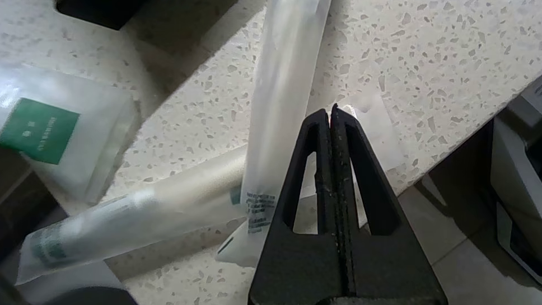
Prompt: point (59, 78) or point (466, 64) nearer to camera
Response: Looks like point (466, 64).

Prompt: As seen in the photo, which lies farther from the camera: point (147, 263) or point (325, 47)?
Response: Point (147, 263).

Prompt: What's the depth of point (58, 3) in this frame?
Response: 161 mm from the camera.

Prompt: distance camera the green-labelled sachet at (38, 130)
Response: 192 mm.

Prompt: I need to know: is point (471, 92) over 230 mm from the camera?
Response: no

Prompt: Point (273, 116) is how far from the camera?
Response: I'd say 167 mm.

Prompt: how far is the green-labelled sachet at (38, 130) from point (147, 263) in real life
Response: That's roughly 92 mm.

